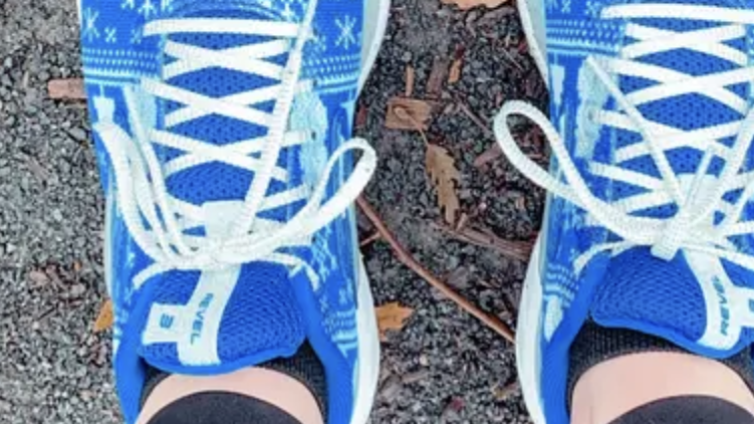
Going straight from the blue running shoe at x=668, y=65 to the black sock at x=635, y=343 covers 98 mm.
